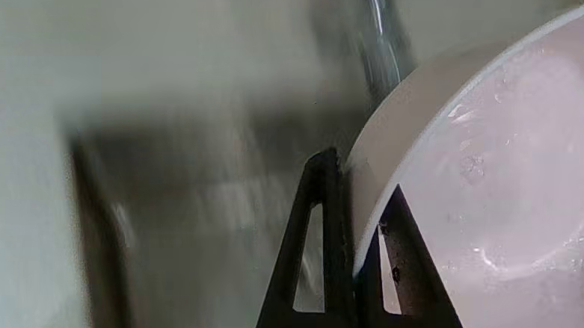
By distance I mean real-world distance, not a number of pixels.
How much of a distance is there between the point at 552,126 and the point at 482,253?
48 millimetres

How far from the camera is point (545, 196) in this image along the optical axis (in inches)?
6.37

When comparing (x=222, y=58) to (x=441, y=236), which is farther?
(x=222, y=58)

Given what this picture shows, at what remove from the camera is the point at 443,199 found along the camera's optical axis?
0.16m

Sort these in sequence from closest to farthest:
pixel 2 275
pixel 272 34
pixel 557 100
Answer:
pixel 557 100 < pixel 2 275 < pixel 272 34

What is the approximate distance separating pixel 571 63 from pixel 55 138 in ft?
1.16

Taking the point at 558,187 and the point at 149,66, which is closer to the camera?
the point at 558,187

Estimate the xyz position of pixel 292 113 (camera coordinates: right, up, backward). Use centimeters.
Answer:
(0.0, 4.5, -44.7)

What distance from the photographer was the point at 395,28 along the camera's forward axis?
513 mm

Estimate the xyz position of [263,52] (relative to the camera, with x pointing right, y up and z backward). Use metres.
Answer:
(-0.026, 0.104, -0.460)

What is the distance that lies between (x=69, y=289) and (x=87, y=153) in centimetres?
10.6

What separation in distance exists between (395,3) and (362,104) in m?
0.12

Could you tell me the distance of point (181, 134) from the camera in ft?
1.37

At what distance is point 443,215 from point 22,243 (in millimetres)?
303

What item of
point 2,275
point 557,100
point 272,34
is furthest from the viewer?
point 272,34

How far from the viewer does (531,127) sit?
0.502 feet

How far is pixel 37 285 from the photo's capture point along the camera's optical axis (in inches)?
12.98

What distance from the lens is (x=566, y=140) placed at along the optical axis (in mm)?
155

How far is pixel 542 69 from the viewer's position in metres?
0.14

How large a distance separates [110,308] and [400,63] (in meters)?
0.35

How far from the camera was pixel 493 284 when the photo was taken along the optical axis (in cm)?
16.7

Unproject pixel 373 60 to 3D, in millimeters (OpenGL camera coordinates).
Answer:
(81, 103, -488)

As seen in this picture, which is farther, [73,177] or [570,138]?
[73,177]
